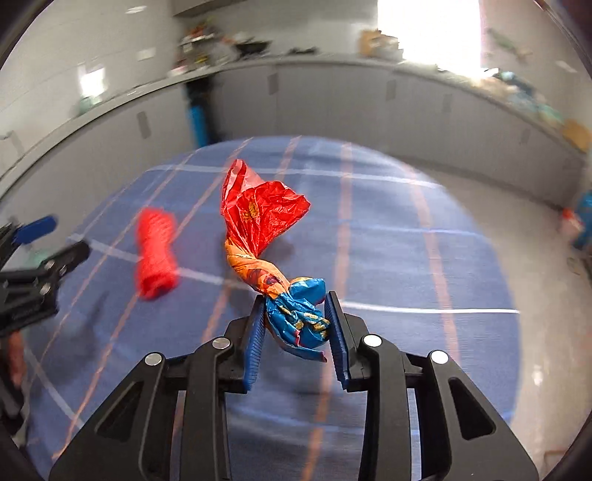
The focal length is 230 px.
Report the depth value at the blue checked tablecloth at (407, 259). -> approximately 0.191m
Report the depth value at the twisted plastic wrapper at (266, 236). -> approximately 0.163m
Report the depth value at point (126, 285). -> approximately 0.187m
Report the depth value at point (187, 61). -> approximately 1.443m
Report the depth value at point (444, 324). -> approximately 0.139m
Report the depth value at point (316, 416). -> approximately 0.110m
